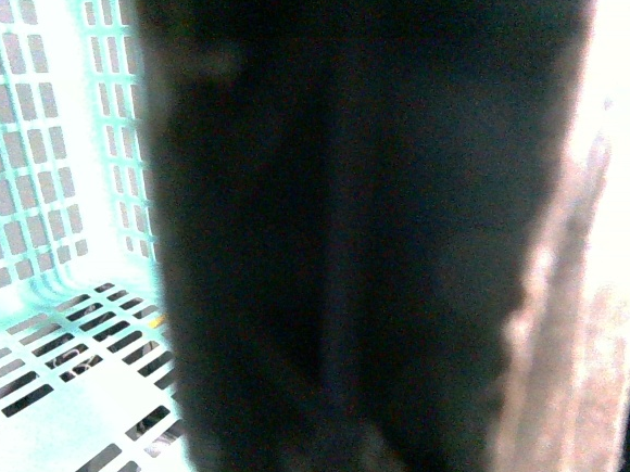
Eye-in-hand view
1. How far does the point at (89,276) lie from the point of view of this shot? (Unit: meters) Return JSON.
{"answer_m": 0.321}
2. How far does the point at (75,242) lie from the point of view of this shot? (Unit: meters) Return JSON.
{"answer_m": 0.311}
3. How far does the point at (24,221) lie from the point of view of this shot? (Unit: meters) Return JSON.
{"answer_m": 0.292}
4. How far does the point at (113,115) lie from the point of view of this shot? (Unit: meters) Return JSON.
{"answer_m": 0.257}
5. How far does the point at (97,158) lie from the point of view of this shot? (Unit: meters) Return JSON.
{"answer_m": 0.317}
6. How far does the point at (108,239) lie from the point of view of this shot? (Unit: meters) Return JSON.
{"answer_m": 0.330}
